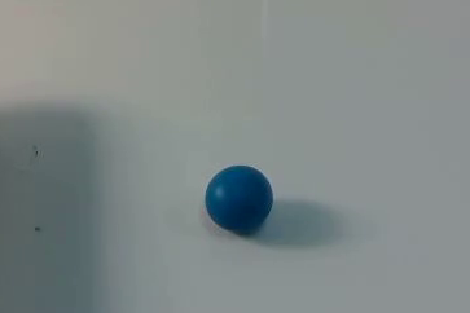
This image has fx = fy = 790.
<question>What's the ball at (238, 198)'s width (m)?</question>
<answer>Approx. 0.045 meters.</answer>
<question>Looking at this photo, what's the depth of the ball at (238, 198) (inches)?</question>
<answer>Approx. 20.0 inches.</answer>
